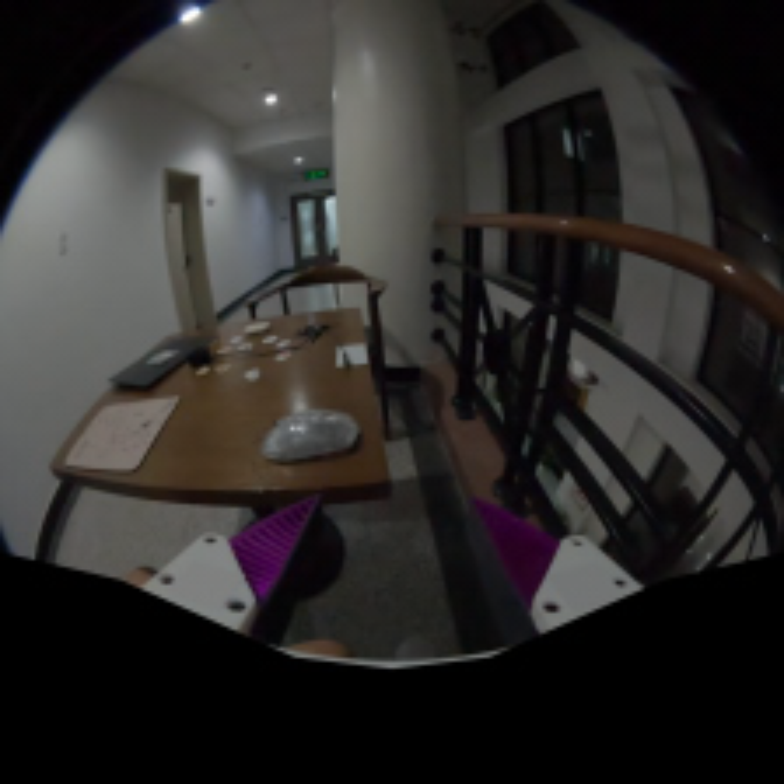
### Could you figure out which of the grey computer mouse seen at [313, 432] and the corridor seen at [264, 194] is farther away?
The corridor

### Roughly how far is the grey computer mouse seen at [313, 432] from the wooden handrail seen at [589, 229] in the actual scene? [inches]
Around 21.4 inches

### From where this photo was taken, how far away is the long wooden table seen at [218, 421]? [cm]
Around 42.7 centimeters

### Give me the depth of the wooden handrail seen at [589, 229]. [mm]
Around 381 millimeters

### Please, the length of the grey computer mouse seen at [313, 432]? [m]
Around 0.123 meters

